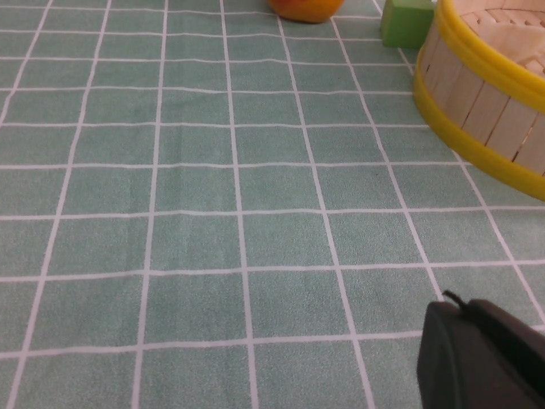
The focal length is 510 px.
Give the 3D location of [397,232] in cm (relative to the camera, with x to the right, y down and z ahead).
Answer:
(6.9, 1.6, 28.5)

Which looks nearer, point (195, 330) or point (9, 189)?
point (195, 330)

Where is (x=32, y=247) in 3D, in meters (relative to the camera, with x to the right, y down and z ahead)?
(-0.120, 0.022, 0.255)

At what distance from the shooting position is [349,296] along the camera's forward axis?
0.827 ft

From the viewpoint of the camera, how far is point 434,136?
35.0 centimetres

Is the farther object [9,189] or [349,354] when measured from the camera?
[9,189]

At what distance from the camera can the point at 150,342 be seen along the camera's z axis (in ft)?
0.74

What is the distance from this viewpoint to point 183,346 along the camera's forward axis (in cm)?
22.5

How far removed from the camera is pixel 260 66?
0.39 meters

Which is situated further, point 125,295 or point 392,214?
point 392,214

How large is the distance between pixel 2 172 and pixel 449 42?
0.28 meters

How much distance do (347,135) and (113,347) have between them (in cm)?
20.2

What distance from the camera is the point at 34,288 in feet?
0.78

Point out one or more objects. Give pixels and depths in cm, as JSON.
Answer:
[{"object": "steamer", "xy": [506, 113], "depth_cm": 30.3}]

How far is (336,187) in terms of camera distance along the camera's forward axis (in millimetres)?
306

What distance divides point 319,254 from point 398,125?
5.25 inches

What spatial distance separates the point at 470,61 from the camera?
31.1 centimetres

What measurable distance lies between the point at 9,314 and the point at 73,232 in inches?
2.07
